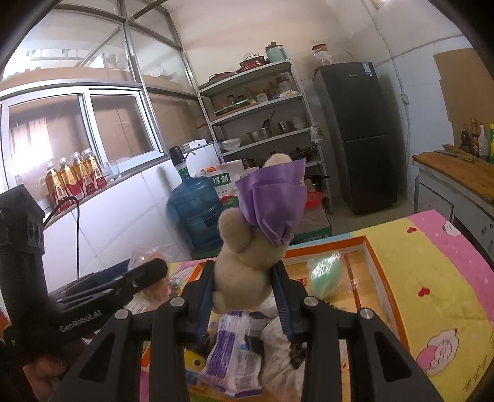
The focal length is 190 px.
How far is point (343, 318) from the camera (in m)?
0.066
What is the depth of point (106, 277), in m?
0.160
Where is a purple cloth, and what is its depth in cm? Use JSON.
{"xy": [273, 193], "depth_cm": 9.1}
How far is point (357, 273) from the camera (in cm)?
22.7
